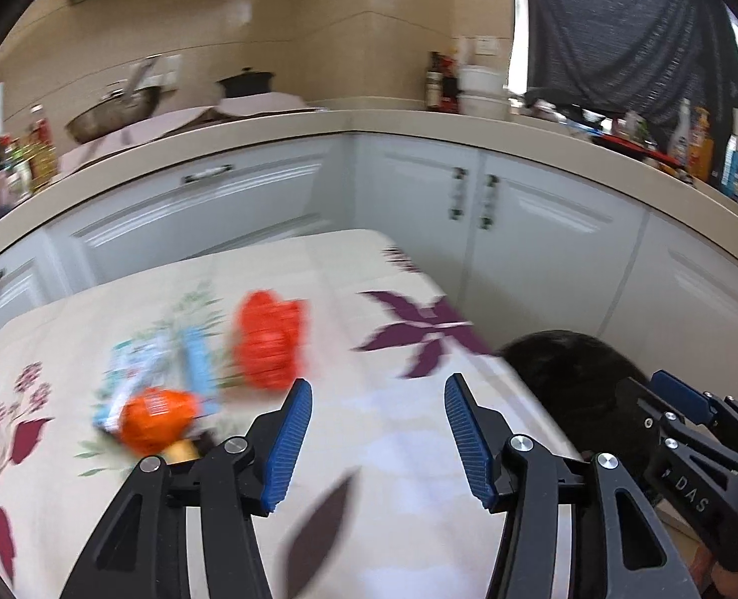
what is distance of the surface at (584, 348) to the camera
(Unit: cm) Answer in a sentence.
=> Looking through the camera, the surface at (584, 348) is about 34.8 cm away.
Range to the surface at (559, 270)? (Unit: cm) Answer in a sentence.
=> In camera coordinates, the surface at (559, 270) has a depth of 51.2 cm.
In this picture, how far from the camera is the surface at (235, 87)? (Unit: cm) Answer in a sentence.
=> Measured from the camera, the surface at (235, 87) is 71.0 cm away.
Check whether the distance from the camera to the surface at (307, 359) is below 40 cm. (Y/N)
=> Y
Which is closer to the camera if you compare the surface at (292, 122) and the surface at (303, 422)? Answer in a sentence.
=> The nearer to the camera, of the surface at (292, 122) and the surface at (303, 422), is the surface at (303, 422).
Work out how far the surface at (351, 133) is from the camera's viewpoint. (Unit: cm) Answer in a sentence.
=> The depth of the surface at (351, 133) is 76.7 cm.
